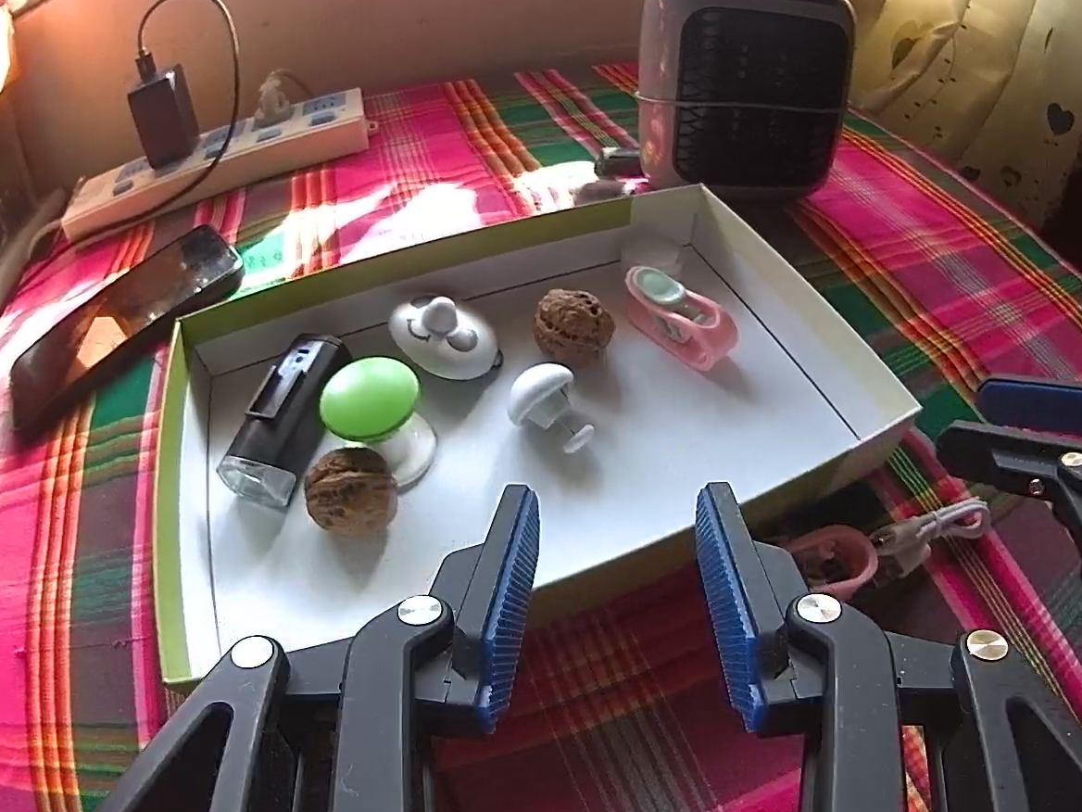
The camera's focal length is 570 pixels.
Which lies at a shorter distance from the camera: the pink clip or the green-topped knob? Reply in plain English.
Comparing the pink clip with the green-topped knob, the nearer to the camera is the green-topped knob.
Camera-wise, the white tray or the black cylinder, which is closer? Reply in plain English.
Between the white tray and the black cylinder, the one more in the foreground is the black cylinder.
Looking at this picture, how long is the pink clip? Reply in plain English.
Based on the photo, the length of the pink clip is estimated at 49 mm.
